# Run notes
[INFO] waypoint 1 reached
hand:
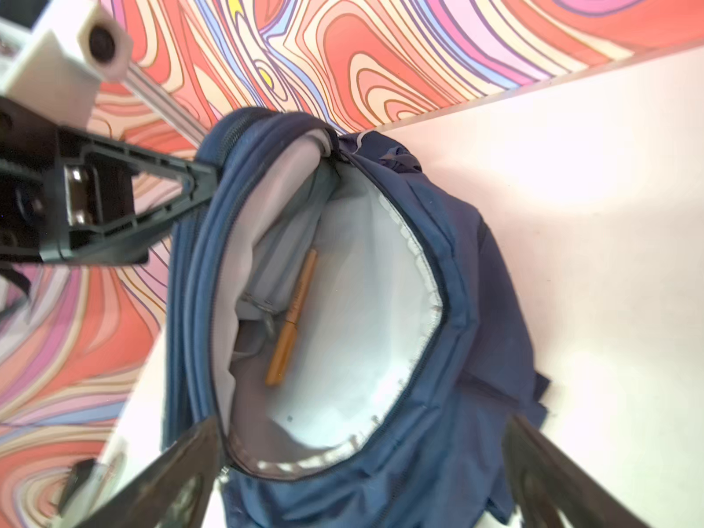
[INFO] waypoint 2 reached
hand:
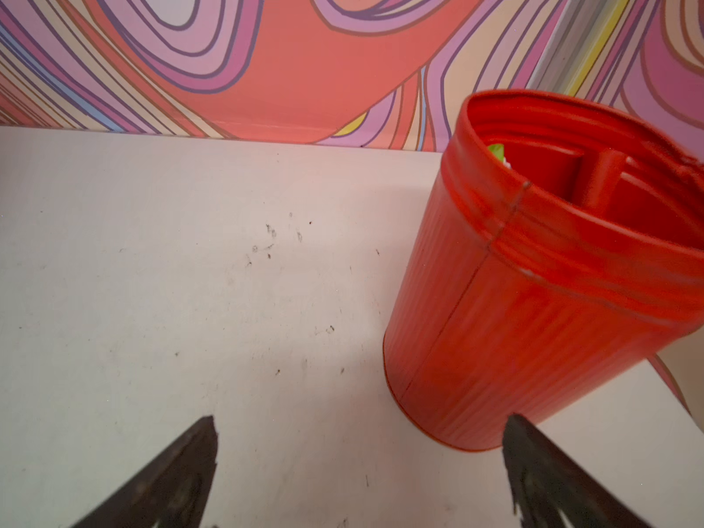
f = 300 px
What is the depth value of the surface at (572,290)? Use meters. 0.081
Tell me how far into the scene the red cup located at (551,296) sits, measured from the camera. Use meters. 0.084
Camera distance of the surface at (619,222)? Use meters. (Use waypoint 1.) 0.254
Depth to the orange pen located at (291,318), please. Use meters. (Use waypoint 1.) 0.312
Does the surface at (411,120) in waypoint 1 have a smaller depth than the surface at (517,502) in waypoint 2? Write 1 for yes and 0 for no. 0
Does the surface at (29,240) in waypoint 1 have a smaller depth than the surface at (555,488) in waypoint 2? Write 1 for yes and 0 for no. 0
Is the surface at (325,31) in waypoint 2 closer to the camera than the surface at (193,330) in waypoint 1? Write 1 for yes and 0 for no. 0
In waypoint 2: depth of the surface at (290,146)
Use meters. 0.377
